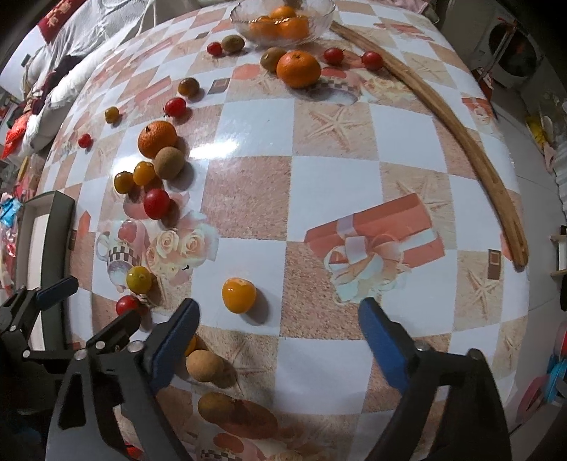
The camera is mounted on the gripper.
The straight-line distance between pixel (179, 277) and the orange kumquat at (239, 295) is 2in.
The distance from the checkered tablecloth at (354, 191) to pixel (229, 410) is 7in.
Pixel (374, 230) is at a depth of 5in.
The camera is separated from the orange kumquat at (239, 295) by 5in.
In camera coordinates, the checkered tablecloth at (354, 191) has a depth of 6in.
